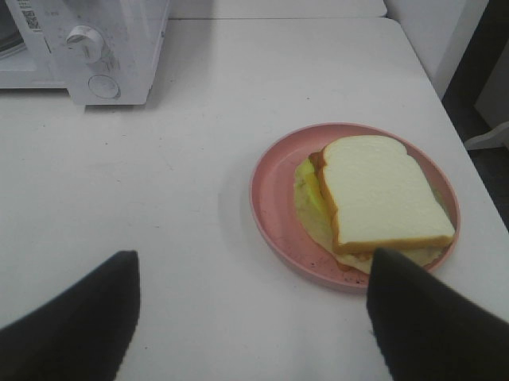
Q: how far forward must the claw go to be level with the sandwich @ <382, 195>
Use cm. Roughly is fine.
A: About 24cm.
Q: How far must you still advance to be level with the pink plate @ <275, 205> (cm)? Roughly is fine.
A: About 28cm.
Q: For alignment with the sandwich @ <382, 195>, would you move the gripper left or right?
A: Right.
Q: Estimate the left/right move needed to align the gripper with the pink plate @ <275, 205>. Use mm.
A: Right by 28mm.
